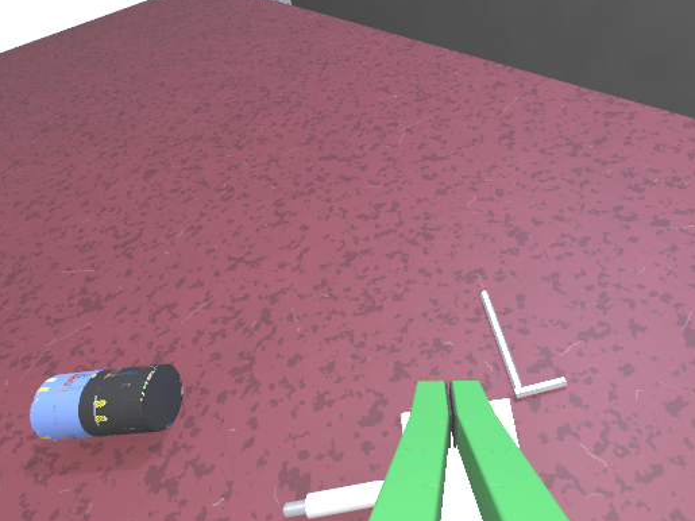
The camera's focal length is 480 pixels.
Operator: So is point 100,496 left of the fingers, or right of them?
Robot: left
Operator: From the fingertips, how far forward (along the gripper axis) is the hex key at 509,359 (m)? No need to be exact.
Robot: 0.10 metres
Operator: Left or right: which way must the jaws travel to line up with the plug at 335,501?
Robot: left
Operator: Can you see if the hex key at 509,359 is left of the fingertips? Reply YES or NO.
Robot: NO
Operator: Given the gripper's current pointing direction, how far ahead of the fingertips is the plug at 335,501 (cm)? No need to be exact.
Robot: 5 centimetres
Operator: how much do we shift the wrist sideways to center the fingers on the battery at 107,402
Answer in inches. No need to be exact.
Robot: left 6 inches
